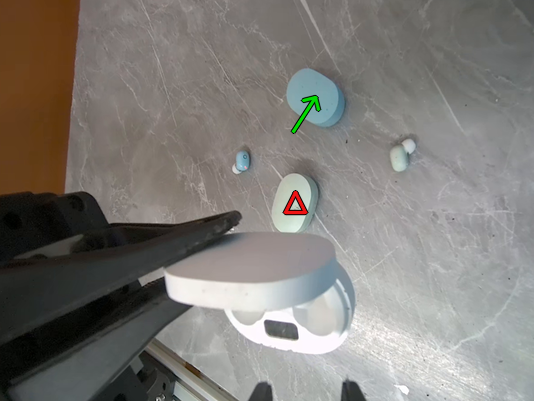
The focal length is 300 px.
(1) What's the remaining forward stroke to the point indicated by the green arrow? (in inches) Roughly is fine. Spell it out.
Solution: Ten inches
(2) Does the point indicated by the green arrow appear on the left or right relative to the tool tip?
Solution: Right
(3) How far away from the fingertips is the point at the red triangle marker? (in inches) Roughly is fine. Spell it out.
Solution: Nine inches
